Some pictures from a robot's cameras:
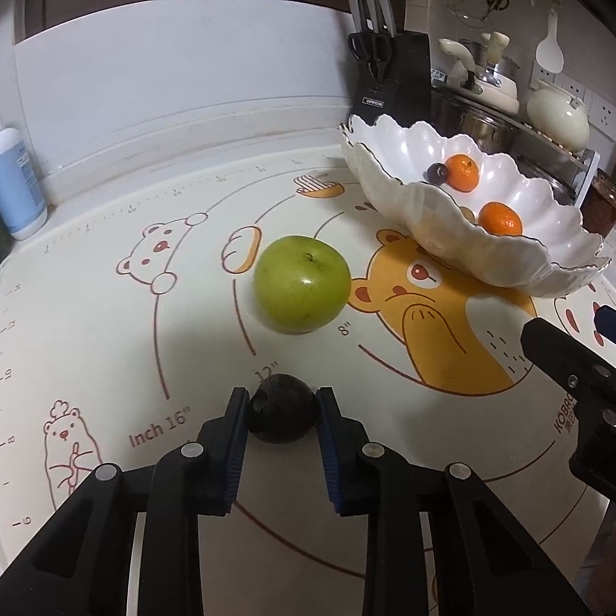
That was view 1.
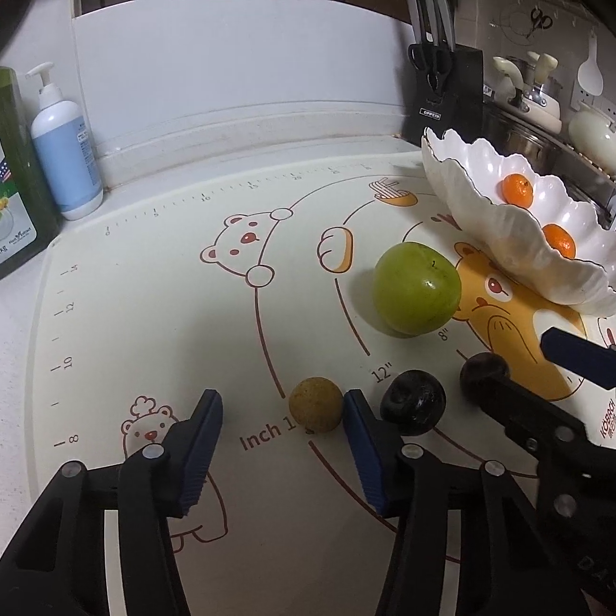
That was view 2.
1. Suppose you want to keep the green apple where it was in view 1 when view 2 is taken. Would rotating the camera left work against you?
yes
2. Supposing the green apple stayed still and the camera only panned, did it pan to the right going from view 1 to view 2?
no
